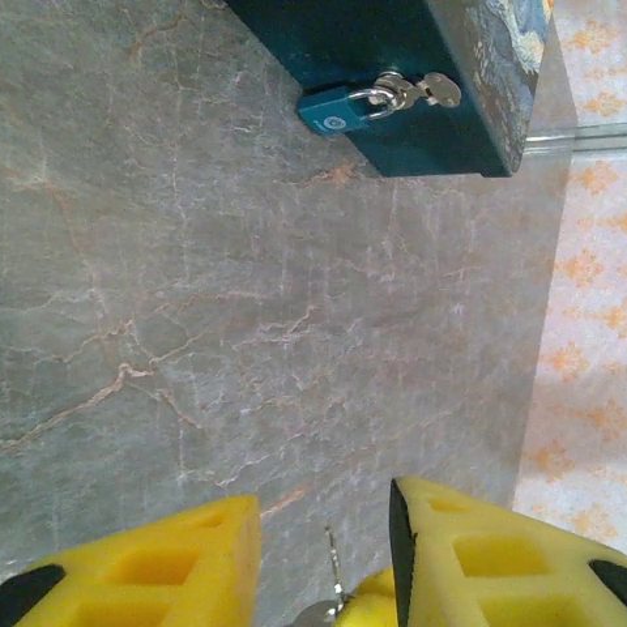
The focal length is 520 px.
Operator: Give me the fingertip distance to the padlock @ column 340, row 110. [millimetres]
Robot: 180 mm
